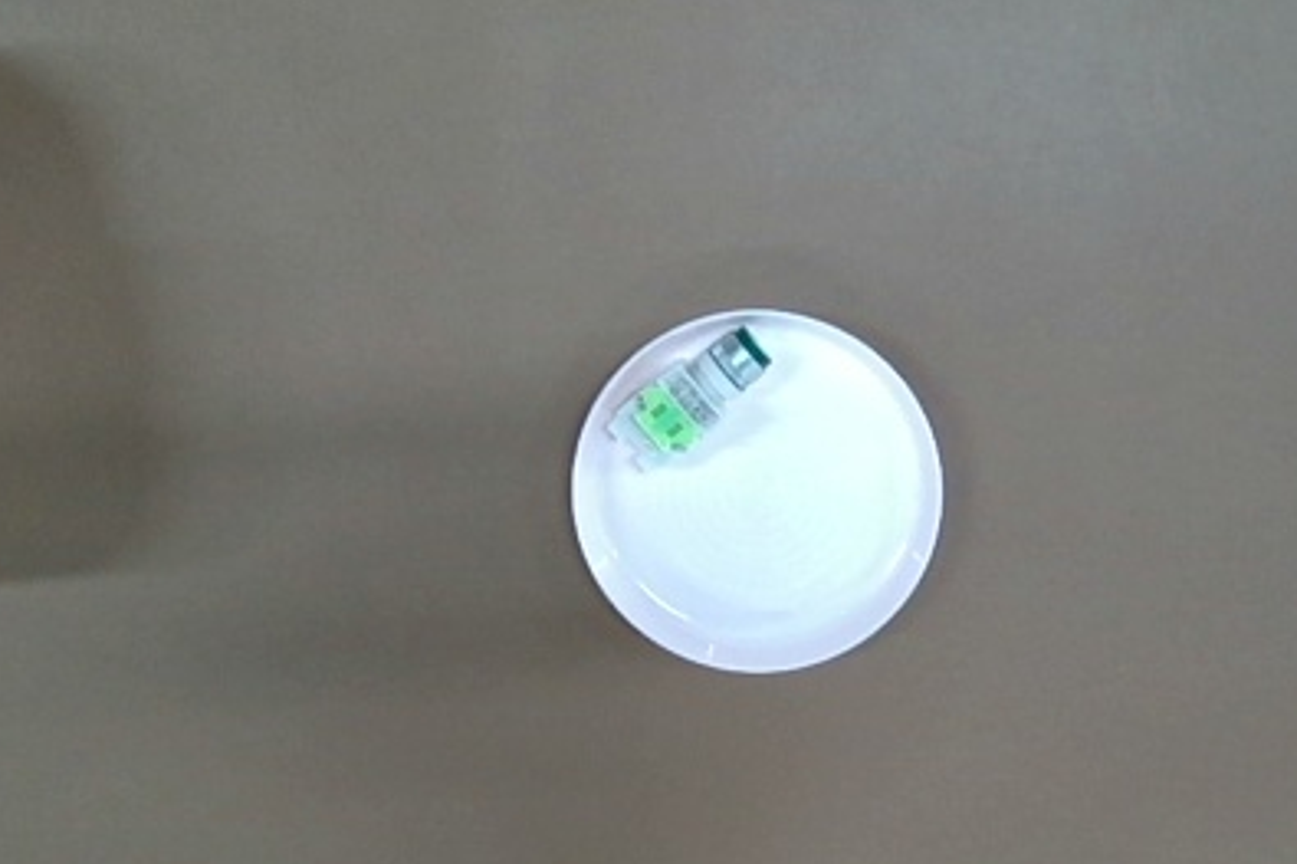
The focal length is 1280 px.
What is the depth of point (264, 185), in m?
0.609
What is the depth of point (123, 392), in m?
0.634
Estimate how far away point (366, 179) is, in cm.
60.8
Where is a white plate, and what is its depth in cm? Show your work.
Pixel: (769, 550)
Opposite edges: (572, 491), (940, 491)
Size in pixels = 940 − 572 = 368 px
Physical size ≈ 18.4 cm
Depth = focal length × physical size ÷ size in pixels = 1280 × 18.4 ÷ 368 = 64.0 cm
